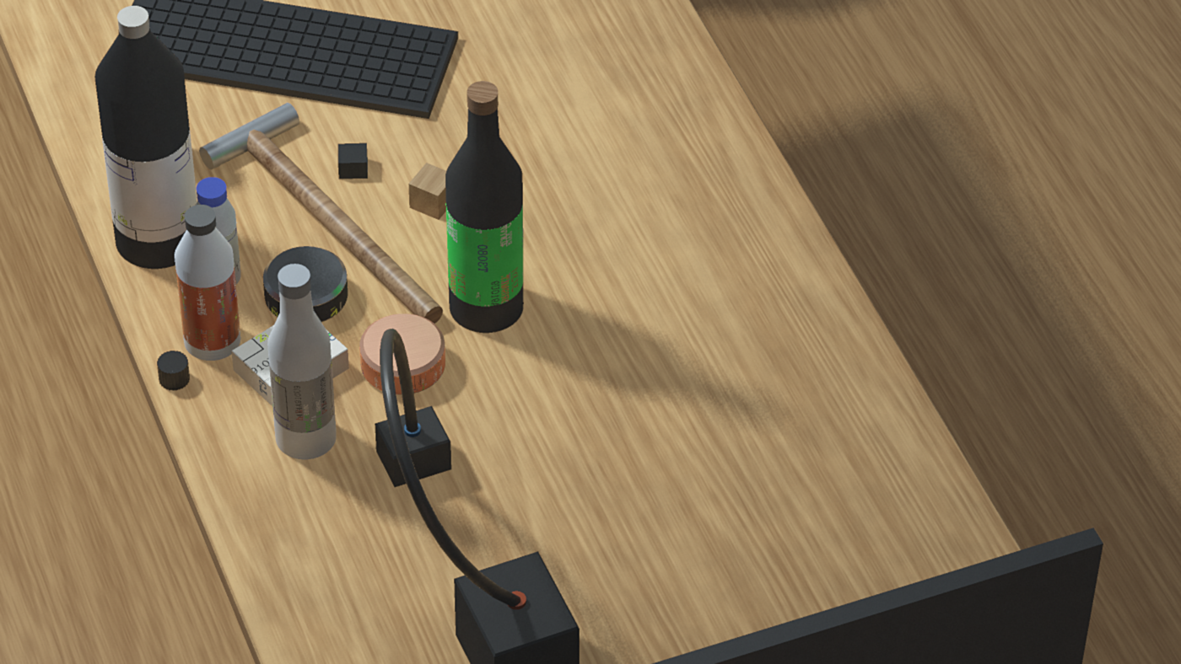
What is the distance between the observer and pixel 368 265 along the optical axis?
3.755m

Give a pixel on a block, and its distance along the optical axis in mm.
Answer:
[428, 191], 3799 mm

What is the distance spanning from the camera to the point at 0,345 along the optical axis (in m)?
4.700

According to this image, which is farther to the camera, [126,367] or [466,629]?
[126,367]

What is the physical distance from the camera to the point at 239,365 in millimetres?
3656

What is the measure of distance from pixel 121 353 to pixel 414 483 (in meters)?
1.565

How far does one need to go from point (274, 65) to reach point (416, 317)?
0.422m

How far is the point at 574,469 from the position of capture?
11.788 feet

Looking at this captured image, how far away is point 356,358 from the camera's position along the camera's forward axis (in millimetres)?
3690

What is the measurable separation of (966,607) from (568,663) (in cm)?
36.8

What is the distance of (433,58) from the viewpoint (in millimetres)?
3962

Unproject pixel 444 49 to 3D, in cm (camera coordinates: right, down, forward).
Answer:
(-15.8, -30.6, 397.6)

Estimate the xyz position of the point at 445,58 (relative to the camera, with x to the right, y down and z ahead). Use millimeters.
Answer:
(-156, -295, 3966)

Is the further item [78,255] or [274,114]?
[78,255]

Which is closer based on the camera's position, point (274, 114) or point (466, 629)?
point (466, 629)

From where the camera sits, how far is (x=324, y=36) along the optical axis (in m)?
3.986

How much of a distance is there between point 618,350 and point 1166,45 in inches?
64.96

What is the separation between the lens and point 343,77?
3.943m

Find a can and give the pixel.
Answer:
(417, 347)
